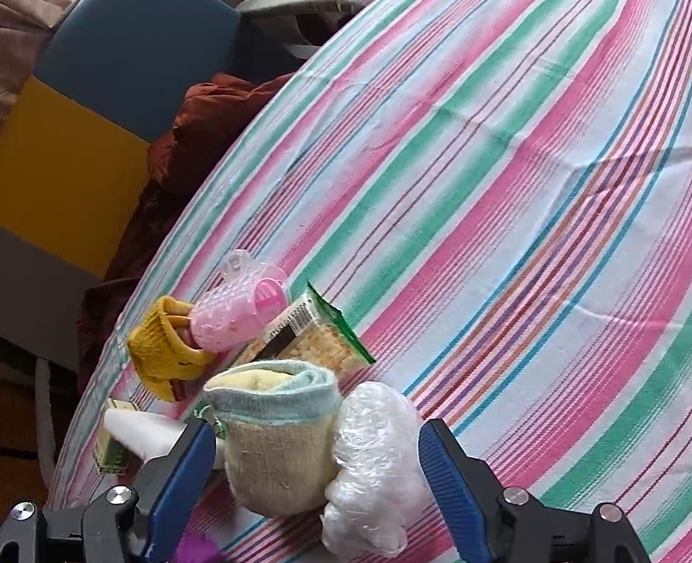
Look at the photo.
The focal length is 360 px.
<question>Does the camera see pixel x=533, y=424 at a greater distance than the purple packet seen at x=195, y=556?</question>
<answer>Nope</answer>
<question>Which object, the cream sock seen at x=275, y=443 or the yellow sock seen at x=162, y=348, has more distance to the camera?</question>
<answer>The yellow sock is the more distant one.</answer>
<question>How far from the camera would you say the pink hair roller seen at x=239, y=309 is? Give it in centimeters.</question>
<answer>Approximately 19.9 centimeters.</answer>
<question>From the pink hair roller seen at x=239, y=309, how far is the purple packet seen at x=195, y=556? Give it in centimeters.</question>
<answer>15.3 centimeters or so.</answer>
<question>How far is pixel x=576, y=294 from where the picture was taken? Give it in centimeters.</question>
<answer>Roughly 13.1 centimeters.</answer>
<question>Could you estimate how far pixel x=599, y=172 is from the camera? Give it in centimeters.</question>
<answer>It's roughly 13.9 centimeters from the lens.</answer>
